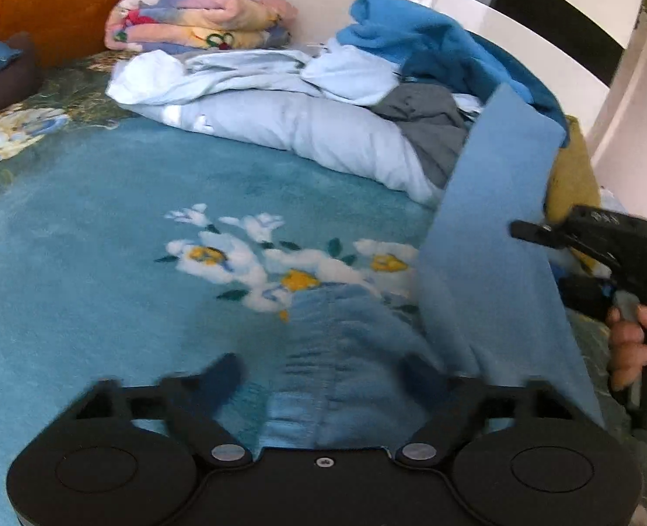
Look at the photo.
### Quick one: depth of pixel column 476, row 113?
Approximately 30.9 cm.

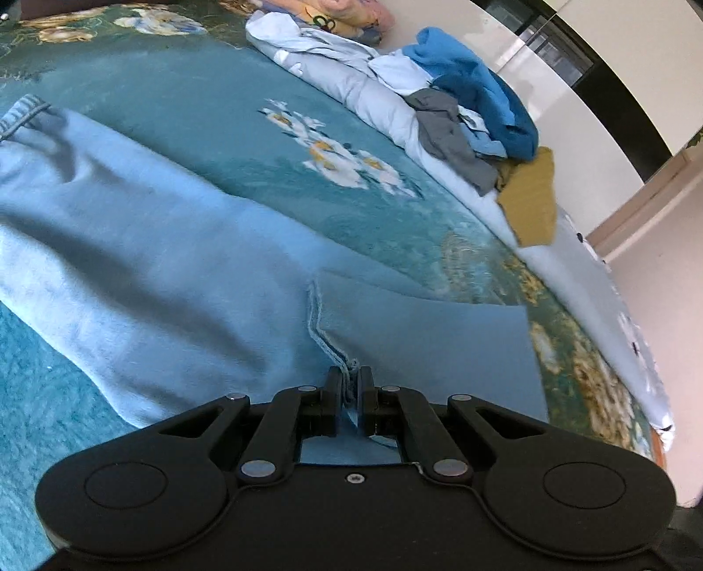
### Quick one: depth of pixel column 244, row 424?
Approximately 8.4 cm.

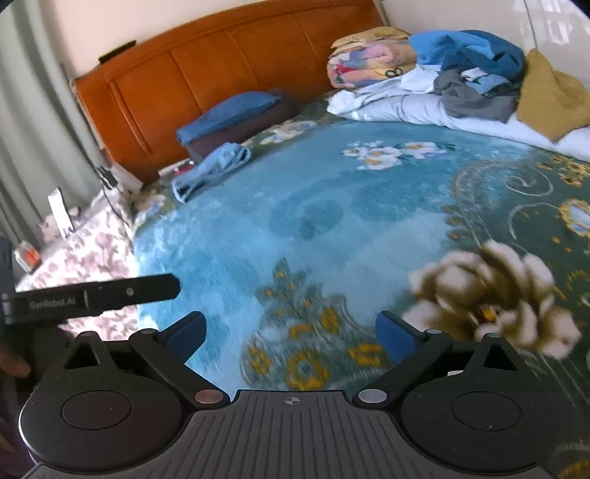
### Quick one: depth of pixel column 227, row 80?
Approximately 100.2 cm.

